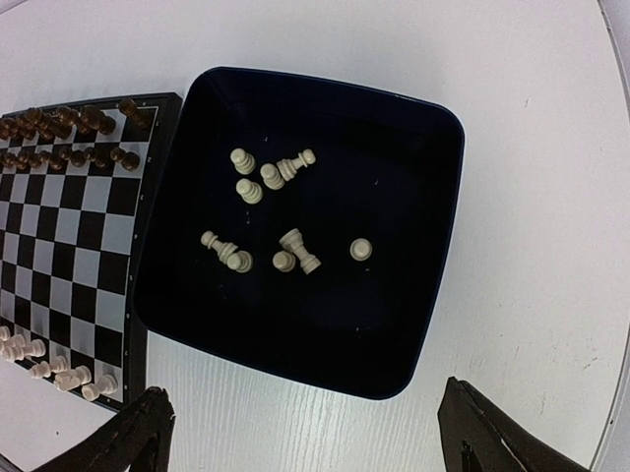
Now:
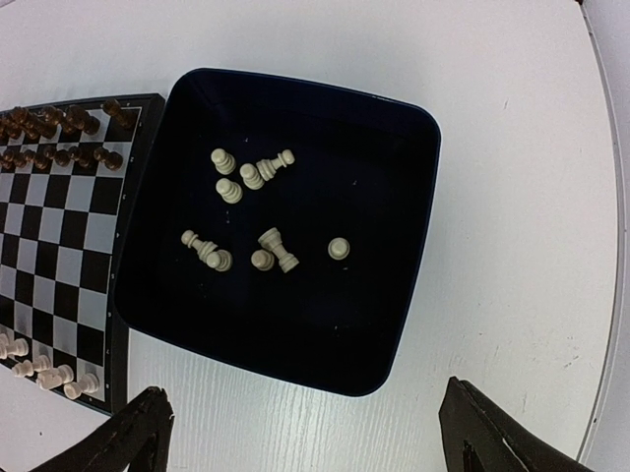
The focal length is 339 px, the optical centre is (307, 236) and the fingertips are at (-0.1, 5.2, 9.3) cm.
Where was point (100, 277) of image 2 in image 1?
[118, 279]
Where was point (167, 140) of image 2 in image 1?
[186, 140]
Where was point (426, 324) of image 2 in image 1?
[447, 326]
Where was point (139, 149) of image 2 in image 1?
[156, 150]
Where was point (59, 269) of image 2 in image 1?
[76, 271]
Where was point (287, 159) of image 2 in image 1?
[307, 159]
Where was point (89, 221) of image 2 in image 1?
[106, 222]
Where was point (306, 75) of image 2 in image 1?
[325, 73]
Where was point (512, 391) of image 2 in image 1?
[531, 393]
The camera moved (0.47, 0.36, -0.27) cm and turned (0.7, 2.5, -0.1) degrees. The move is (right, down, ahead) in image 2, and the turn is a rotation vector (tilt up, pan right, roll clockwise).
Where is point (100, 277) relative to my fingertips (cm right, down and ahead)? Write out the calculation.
Match in image 1: (118, 279)
Lens distortion: too large to triangulate
Depth ≈ 24.2 cm
Right of the camera ≈ -17.0 cm
Down from the camera ≈ 3.4 cm
Offset = (right, down, depth) − fingertips = (-17.0, 3.4, 24.2) − (-0.1, 5.2, 9.3) = (-16.9, -1.8, 14.9) cm
Between the fingers? no
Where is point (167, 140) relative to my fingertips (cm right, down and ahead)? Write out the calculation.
Match in image 1: (186, 140)
Lens distortion: too large to triangulate
Depth ≈ 22.0 cm
Right of the camera ≈ -9.9 cm
Down from the camera ≈ -6.9 cm
Offset = (right, down, depth) − fingertips = (-9.9, -6.9, 22.0) − (-0.1, 5.2, 9.3) = (-9.8, -12.1, 12.7) cm
Between the fingers? no
